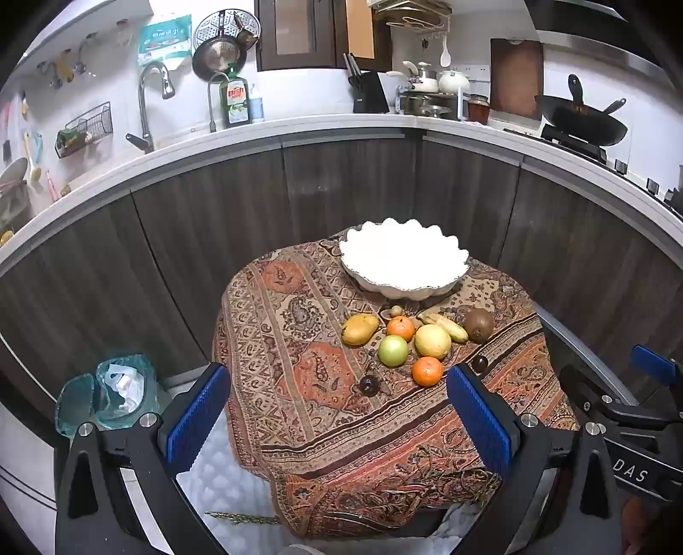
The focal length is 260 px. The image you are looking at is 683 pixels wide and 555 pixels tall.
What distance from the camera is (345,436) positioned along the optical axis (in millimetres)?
303

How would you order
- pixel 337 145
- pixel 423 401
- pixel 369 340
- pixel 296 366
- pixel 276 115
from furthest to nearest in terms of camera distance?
pixel 276 115 → pixel 337 145 → pixel 369 340 → pixel 296 366 → pixel 423 401

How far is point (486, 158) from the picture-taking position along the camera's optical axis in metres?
0.535

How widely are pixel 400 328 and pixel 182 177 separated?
58.6cm

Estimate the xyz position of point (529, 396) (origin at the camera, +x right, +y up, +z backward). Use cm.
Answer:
(29.0, -16.3, -29.8)

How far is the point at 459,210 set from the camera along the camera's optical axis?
691 mm

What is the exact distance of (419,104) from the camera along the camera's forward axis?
1.009m

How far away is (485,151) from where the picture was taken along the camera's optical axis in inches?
20.81

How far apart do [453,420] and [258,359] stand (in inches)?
12.45

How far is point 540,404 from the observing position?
274 mm

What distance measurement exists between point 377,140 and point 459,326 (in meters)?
0.583

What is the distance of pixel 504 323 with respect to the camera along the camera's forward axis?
44.6 centimetres

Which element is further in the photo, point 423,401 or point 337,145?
point 337,145

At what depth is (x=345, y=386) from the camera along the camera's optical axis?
371 mm

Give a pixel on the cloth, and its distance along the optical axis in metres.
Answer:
(299, 384), 0.374 metres

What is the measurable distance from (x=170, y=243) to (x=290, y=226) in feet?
1.123

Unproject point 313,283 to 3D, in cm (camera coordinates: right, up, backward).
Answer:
(-5.5, 1.3, -57.1)

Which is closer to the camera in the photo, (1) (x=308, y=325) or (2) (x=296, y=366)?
(2) (x=296, y=366)
